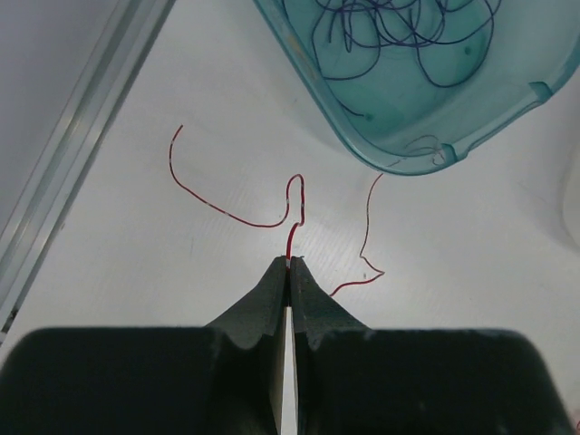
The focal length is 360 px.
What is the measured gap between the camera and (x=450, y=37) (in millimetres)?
356

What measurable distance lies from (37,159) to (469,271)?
471 millimetres

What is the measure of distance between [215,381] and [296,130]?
1.119 ft

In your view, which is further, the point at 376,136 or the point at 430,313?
the point at 430,313

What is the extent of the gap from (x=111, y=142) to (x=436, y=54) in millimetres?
336

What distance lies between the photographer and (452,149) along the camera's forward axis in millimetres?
293

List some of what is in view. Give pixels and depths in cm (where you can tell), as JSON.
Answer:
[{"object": "loose dark red cable", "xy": [238, 219]}, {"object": "teal tub", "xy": [344, 118], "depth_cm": 28.0}]

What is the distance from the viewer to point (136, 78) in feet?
1.108

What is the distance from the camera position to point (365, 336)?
0.032 metres

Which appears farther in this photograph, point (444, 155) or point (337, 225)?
point (337, 225)

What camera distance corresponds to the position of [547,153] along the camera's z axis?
39.3 centimetres

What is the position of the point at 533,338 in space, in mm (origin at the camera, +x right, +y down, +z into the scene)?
(314, 139, 426)

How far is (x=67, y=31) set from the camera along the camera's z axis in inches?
12.24

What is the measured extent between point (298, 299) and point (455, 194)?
0.351 metres

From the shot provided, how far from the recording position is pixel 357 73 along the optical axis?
0.350 metres

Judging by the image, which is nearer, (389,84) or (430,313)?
(389,84)

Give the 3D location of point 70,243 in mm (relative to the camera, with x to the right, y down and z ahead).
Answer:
(-205, 17, 352)

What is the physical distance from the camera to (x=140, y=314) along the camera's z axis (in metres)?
0.369
